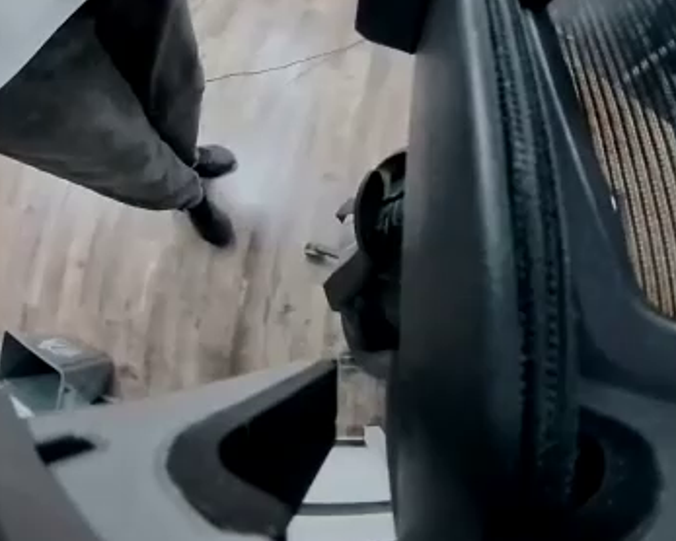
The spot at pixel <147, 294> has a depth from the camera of 39.4 inches.
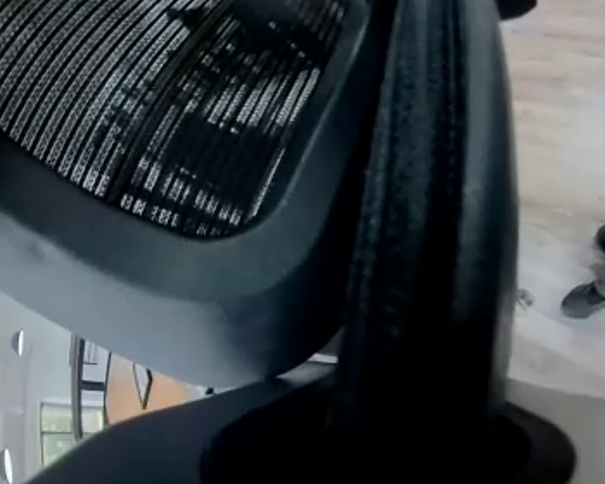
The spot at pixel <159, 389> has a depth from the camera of 30.0 inches.
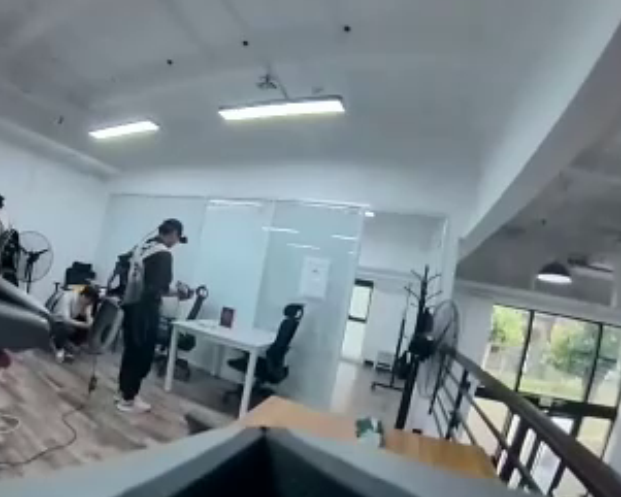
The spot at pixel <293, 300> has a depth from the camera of 142.3 inches.
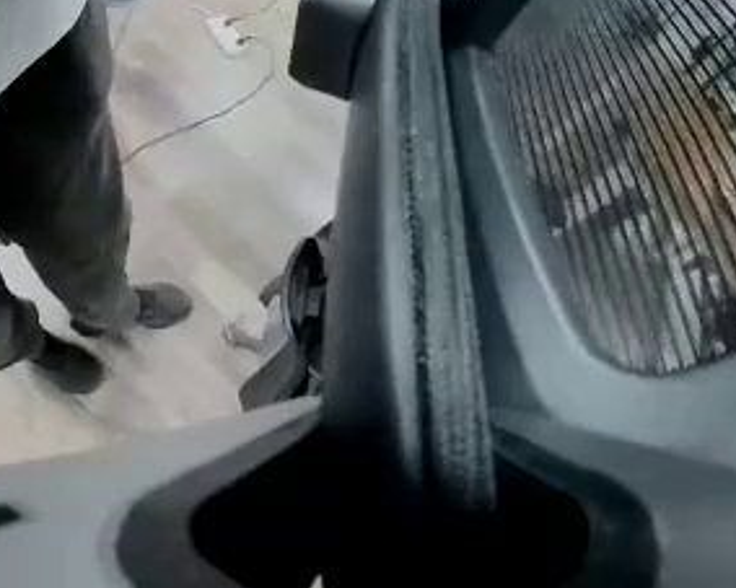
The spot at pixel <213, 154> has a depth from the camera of 45.9 inches.
